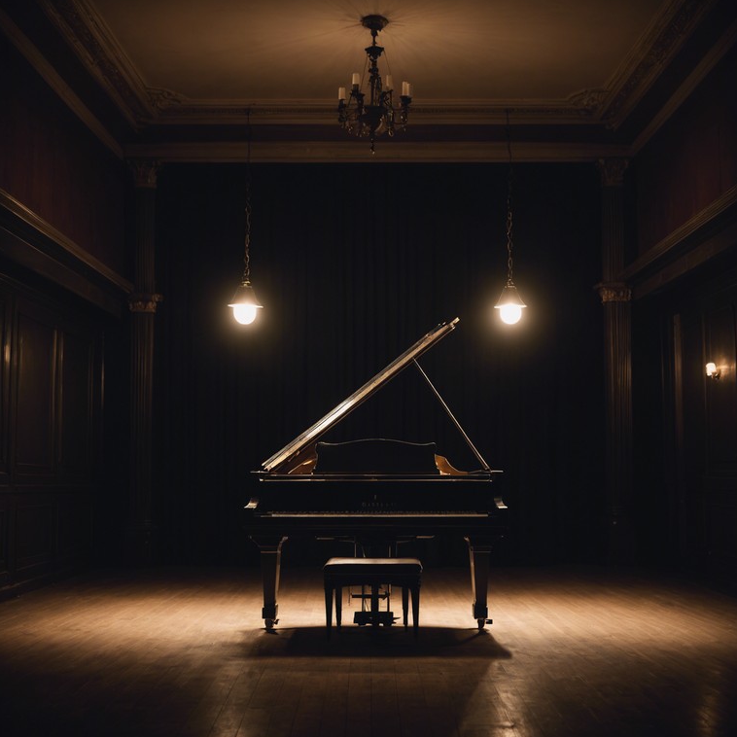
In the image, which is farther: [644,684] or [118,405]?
[118,405]

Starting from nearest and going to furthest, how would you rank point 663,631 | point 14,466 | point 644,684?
point 644,684
point 663,631
point 14,466

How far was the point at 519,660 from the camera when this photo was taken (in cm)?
467

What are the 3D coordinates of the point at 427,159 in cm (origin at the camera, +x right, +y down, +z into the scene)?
(61, -216, 941)

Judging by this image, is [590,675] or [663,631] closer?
[590,675]

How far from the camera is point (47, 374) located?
7.71m

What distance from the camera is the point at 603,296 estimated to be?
9.16 metres

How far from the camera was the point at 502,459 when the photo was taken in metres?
9.22

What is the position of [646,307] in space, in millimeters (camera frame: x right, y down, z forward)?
(2768, -606, 9069)

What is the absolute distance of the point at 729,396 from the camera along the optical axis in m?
7.38

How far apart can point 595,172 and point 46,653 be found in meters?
7.15

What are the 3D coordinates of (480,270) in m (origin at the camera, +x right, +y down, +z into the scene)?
(1.17, -1.02, 9.47)

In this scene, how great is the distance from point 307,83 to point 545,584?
15.9ft

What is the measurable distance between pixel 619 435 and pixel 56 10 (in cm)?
622

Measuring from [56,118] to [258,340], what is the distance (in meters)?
2.93

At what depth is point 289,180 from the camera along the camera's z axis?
9552 mm

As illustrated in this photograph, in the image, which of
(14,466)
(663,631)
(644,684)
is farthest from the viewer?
(14,466)

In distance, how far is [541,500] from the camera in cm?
917

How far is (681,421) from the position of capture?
28.1 feet

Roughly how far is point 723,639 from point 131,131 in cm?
691

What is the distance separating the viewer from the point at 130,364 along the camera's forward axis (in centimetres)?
919

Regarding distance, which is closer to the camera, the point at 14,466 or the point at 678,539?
the point at 14,466

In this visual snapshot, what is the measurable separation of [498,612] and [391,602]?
3.12 feet
